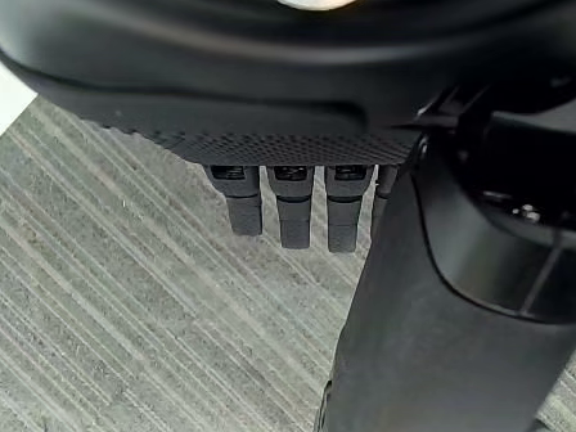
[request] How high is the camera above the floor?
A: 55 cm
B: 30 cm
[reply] A
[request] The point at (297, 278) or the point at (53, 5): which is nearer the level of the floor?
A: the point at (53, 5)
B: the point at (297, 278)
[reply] B
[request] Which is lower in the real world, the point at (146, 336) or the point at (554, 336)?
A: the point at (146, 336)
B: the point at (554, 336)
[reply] A
